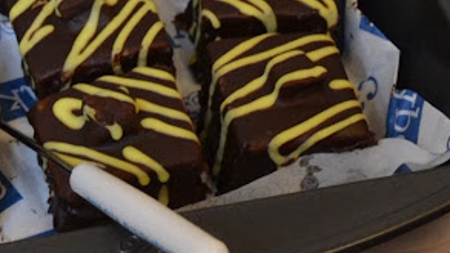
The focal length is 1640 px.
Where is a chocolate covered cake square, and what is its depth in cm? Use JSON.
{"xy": [122, 140], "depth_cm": 54.3}
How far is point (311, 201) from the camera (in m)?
0.498
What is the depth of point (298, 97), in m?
0.554
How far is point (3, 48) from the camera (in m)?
0.618
